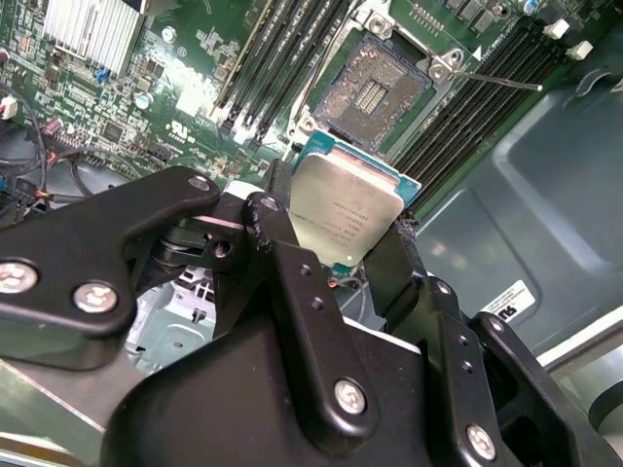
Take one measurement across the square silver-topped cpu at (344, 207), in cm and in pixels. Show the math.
True span ≈ 4.3 cm
Edges: (292, 176), (386, 232)
Apparent span = √((386 - 292)² + (232 - 176)²) = 109 px
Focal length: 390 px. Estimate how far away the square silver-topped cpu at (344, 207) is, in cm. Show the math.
Distance = focal length · true span / apparent span = 390 · 4.3 / 109 = 15.4 cm
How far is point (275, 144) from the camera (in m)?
0.262
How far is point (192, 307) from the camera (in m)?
0.243
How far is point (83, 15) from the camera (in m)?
0.210
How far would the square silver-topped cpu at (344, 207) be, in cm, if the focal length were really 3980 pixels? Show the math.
Distance = focal length · true span / apparent span = 3980 · 4.3 / 109 = 157.0 cm
